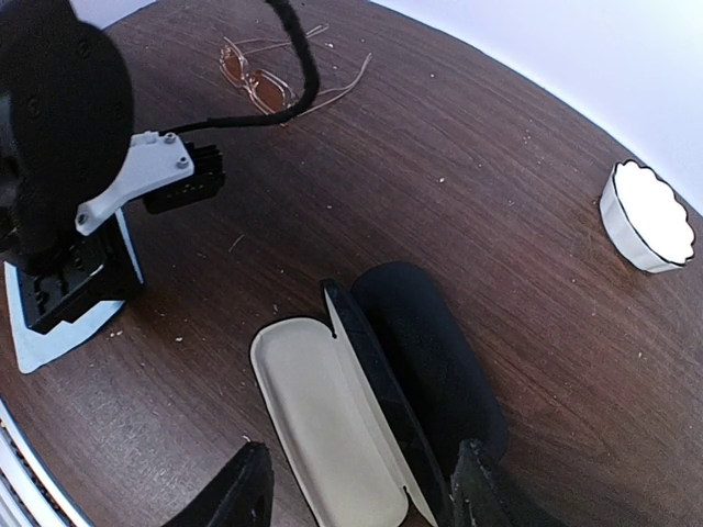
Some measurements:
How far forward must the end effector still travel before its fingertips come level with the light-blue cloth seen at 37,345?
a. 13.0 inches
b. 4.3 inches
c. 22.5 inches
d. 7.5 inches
b
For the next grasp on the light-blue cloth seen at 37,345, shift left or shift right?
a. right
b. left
b
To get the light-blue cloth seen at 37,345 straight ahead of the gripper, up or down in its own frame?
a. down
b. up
a
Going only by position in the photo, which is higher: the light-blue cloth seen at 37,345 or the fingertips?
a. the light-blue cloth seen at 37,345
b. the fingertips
a
